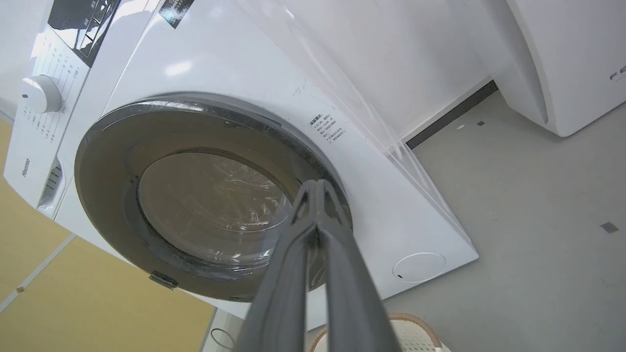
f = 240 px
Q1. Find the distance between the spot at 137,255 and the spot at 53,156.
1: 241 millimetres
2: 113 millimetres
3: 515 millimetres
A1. 1

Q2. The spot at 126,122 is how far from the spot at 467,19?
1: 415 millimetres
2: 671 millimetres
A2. 2

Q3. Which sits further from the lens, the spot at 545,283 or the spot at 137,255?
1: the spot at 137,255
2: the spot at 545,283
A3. 1

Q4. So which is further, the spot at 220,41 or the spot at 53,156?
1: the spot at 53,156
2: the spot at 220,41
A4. 1

